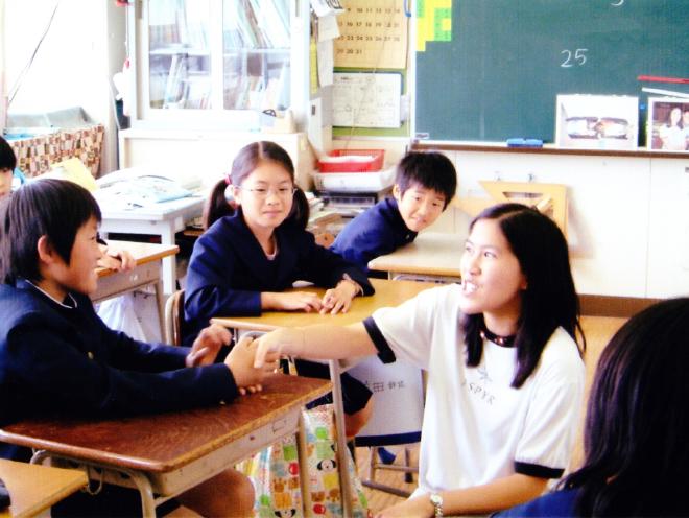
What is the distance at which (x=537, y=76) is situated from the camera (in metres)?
5.16

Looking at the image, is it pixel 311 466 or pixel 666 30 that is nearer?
pixel 311 466

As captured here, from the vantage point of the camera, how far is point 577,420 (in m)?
1.74

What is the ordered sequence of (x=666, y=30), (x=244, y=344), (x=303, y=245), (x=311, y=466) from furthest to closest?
(x=666, y=30), (x=303, y=245), (x=311, y=466), (x=244, y=344)

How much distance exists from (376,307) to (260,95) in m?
2.78

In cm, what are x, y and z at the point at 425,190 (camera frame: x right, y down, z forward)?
(27, -23, 337)

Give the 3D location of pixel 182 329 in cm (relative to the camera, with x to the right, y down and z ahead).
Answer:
(-42, 18, 263)

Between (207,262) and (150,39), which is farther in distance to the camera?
(150,39)

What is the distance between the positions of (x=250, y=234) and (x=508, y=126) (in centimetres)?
281

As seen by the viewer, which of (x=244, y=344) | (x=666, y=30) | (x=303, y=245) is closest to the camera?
(x=244, y=344)

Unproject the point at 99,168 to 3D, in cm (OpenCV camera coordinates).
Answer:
(-130, -48, 536)

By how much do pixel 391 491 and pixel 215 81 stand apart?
2.89 m

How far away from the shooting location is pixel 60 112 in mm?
5043

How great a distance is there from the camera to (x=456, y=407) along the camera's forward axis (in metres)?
1.89

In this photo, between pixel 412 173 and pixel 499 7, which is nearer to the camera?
pixel 412 173

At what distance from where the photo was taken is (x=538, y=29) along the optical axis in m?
5.11

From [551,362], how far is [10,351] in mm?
945

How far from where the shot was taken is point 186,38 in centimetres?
530

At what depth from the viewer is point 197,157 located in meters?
5.13

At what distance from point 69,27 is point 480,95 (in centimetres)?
216

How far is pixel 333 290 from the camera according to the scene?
274 centimetres

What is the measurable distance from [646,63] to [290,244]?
286 cm

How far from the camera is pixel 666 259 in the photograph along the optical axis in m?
5.14
